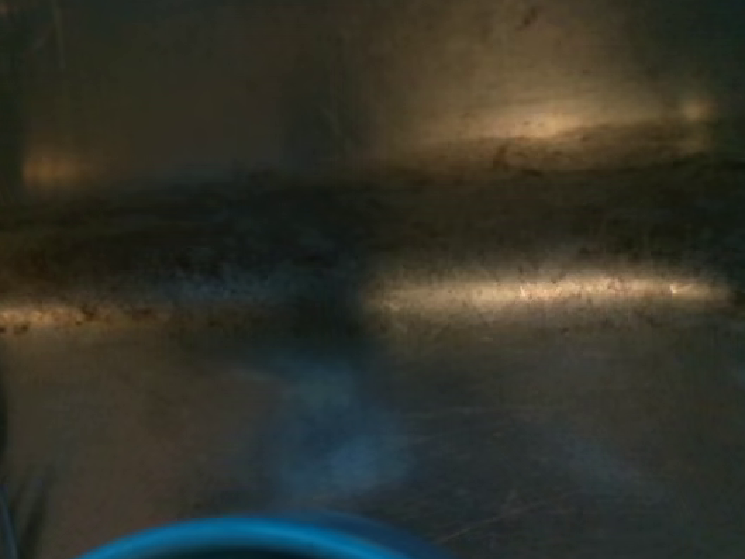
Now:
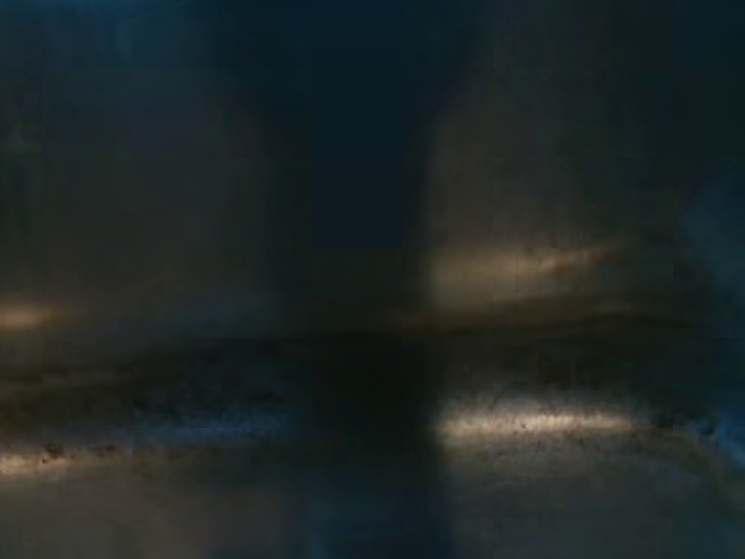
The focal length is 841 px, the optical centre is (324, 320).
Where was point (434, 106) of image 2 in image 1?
out of view
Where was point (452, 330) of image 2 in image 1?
[516, 199]
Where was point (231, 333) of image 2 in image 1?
[278, 195]
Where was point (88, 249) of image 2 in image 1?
[130, 104]
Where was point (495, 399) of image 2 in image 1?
[559, 272]
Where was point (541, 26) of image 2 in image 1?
out of view
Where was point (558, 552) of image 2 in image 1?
[622, 436]
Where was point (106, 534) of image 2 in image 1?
[139, 400]
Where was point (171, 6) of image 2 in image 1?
out of view
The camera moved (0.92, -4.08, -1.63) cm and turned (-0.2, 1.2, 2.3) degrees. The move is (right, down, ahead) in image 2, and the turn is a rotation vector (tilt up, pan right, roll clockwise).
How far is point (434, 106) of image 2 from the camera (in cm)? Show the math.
Match in image 1: out of view, so can't triangulate
Depth ≈ 27.1 cm
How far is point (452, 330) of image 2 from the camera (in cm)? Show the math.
Match in image 1: (516, 199)
Lens distortion: small
Without the rotation = (516, 199) rotated by (0.2, -1.2, -2.3) degrees = (493, 189)
Parallax in y = 189 - 330 = -141 px
Pixels from centre = 189 - 320 = -131 px
Depth = (focal length × move down - pixels from centre × move ahead) / parallax = (841 × (-4.08) - (-131) × (-1.63)) / (-141) = (-3431.28 - 213.53) / (-141) = -3644.81 / (-141) = 25.8 cm
